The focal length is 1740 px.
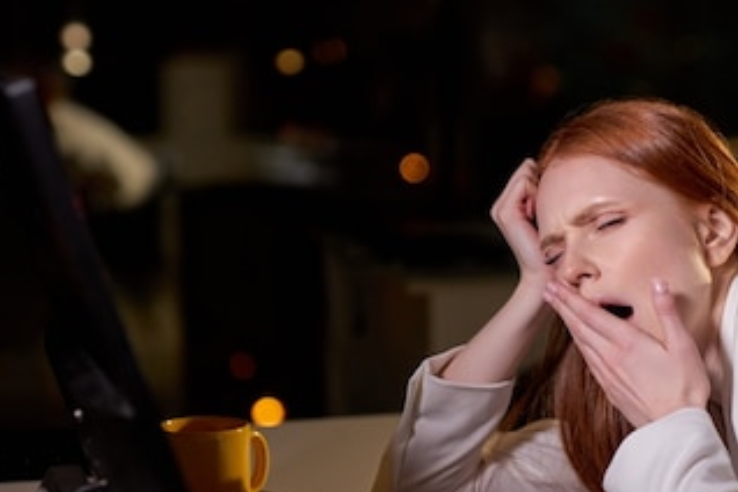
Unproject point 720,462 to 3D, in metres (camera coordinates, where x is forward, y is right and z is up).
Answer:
(1.33, 0.27, -0.17)

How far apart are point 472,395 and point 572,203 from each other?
0.92 ft

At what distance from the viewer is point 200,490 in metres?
1.63

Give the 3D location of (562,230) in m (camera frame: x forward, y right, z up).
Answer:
(1.54, 0.17, 0.01)

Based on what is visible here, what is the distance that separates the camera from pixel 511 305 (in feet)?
5.56

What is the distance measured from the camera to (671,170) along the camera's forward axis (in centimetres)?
151

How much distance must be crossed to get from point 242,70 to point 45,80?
51 centimetres

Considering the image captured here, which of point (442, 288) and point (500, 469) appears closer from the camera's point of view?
point (500, 469)

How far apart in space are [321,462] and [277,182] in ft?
8.84

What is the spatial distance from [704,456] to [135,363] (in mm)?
467

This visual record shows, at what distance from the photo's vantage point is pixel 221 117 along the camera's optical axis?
4.58m

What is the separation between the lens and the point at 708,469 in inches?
51.8

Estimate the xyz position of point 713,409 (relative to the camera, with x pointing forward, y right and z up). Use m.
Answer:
(1.58, 0.32, -0.15)

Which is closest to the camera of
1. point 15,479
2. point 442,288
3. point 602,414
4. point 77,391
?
point 77,391

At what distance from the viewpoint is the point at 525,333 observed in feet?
5.57

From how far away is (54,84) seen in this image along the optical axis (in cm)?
444

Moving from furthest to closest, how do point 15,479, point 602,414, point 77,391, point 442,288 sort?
point 442,288
point 15,479
point 602,414
point 77,391

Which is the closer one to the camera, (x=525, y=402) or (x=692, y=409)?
(x=692, y=409)

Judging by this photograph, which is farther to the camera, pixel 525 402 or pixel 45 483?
pixel 525 402

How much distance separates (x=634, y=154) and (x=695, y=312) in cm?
15

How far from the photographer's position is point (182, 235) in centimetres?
461

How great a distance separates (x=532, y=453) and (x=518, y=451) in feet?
0.05

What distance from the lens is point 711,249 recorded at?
5.01ft
